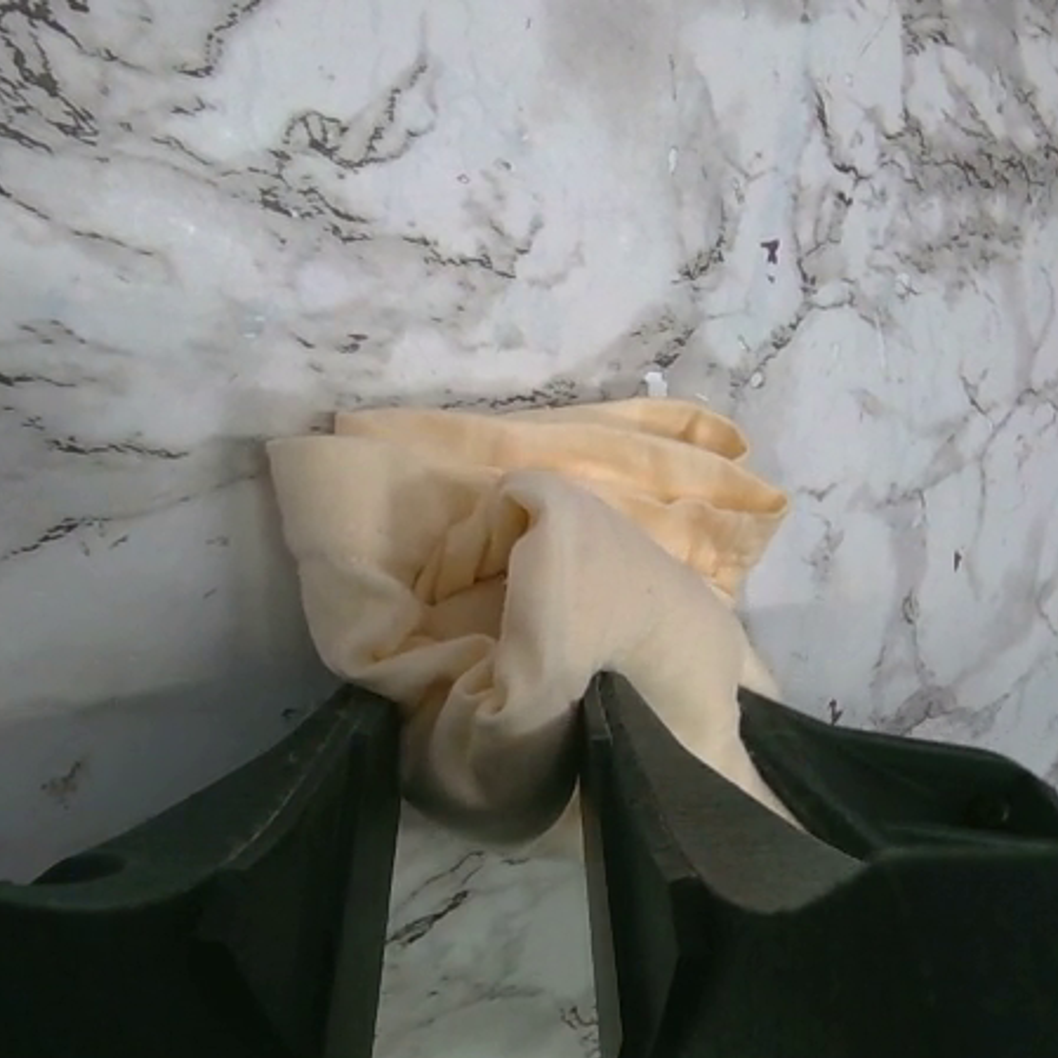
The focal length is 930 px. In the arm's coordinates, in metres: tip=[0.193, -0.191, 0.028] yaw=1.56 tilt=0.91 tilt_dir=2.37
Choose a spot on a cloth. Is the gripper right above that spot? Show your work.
Cloth: pixel (493, 559)
Going straight down, the gripper lands at: (488, 694)
Offset right in the image ≈ 0.000 m
Offset up in the image ≈ 0.023 m
Image right, in the arm's axes = (cos(yaw), sin(yaw)) = (cos(1.56), sin(1.56)) = (0.011, 1.000)
Image up, in the arm's axes = (-sin(yaw), cos(yaw)) = (-1.000, 0.011)
Move = offset right × image right + offset up × image up = 0.000 × (0.011, 1.000) + 0.023 × (-1.000, 0.011) = (-0.023, 0.000) m
Goal = tip + move = (0.193, -0.191) + (-0.023, 0.000) = (0.170, -0.191) m
Length of the move = √((-0.023)² + 0.000²) = 0.023 m
Lined up (within 0.02 m)? 0.023 ≥ 0.02, so no
